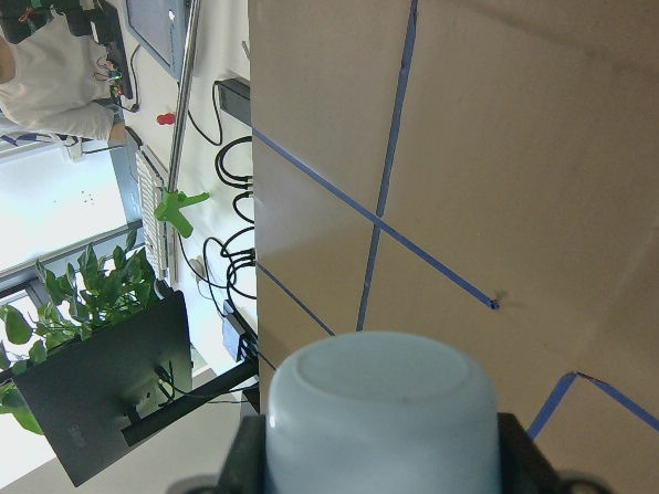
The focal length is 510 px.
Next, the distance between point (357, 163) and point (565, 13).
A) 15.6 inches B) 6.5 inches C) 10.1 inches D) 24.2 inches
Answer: C
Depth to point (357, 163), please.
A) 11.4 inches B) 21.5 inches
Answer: B
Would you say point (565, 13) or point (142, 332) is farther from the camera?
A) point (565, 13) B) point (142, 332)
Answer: B
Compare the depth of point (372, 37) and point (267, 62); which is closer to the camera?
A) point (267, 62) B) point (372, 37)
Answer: B
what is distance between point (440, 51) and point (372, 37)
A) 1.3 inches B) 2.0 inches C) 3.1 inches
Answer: C
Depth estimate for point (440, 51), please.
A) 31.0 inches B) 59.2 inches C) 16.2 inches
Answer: C
